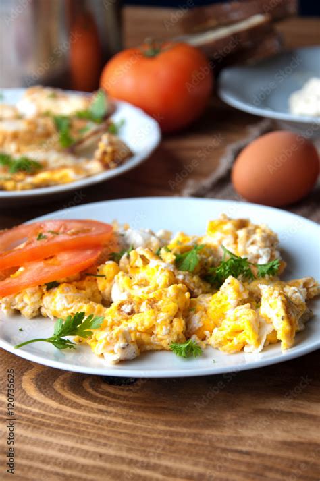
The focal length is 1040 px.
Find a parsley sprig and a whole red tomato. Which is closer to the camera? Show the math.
Parsley sprig: at (69, 330), depth ≈ 47.6 cm
Whole red tomato: at (161, 81), depth ≈ 82.2 cm
Compare the depths: 47.6 < 82.2
Closer to the camera: parsley sprig
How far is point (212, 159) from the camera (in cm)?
77.0
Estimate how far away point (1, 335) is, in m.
0.488
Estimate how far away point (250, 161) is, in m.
0.654
